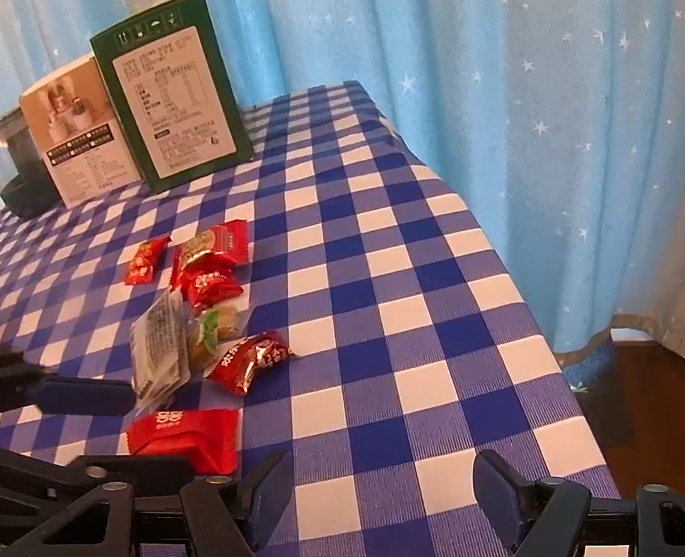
Could you estimate how far the surface at (538, 271) is from the camera, in m?

0.901

What depth would a depth sensor at the camera report for the surface at (385, 93), in m?

0.747

I'd like to know which is nearer the camera: the surface at (677, 290) or the surface at (282, 444).

surface at (282, 444)

Depth reading at the surface at (528, 405), in m?

0.204

